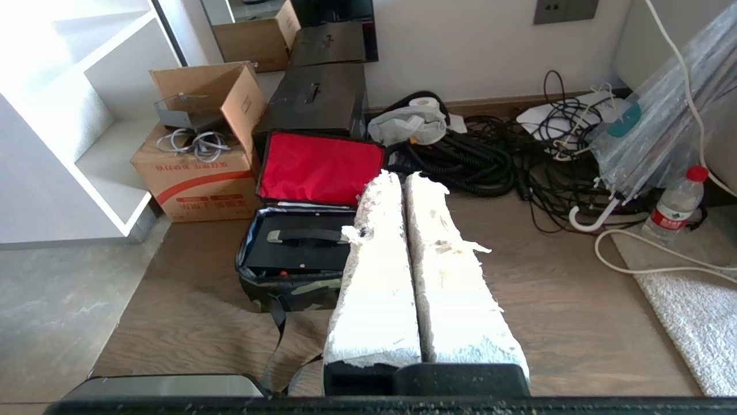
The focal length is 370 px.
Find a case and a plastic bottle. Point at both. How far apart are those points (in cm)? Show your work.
Case: pixel (320, 168), depth ≈ 88.9 cm
Plastic bottle: pixel (679, 202), depth ≈ 78.6 cm
Difference across the image ≈ 78.5 cm
Depth difference = 88.9 - 78.6 = 10.3 cm
Total distance = √(difference across the image² + depth difference²) = √(78.5² + 10.3²) = 79.2 cm
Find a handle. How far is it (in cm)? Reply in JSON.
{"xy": [329, 235], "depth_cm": 79.9}
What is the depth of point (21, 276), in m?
1.02
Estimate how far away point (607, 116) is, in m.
1.11
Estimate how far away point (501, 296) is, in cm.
82.1
